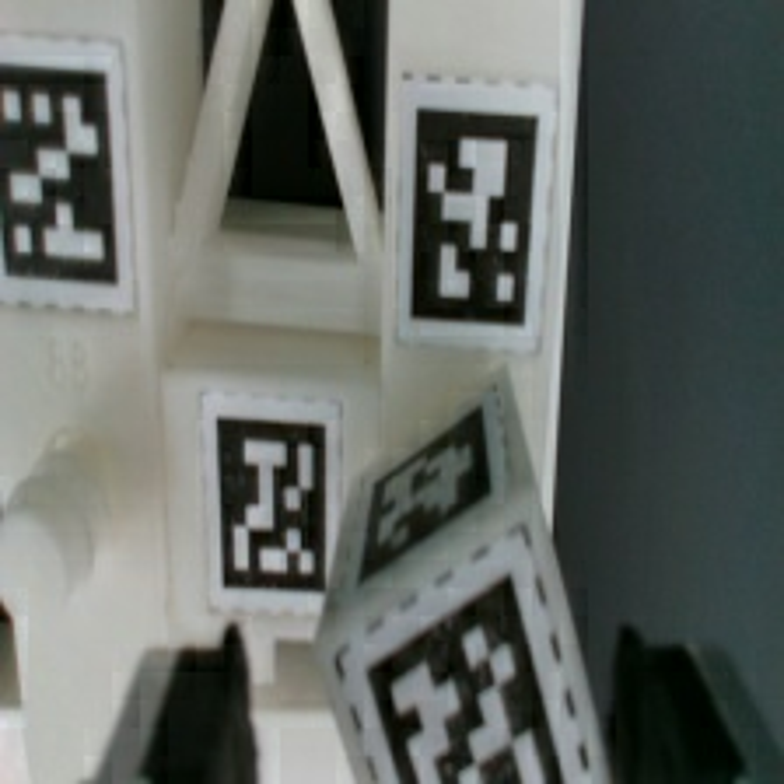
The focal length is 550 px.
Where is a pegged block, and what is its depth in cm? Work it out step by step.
Pixel: (446, 642)
Opposite edges: (321, 638), (558, 579)
Apparent size = sqrt((558 - 321)^2 + (638 - 579)^2) = 244 px
Actual size ≈ 3.0 cm
Distance from the camera = focal length * actual size / apparent size = 550 * 3.0 / 244 = 6.8 cm
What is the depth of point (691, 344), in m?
0.199
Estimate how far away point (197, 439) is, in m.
0.101
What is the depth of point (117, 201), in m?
0.093
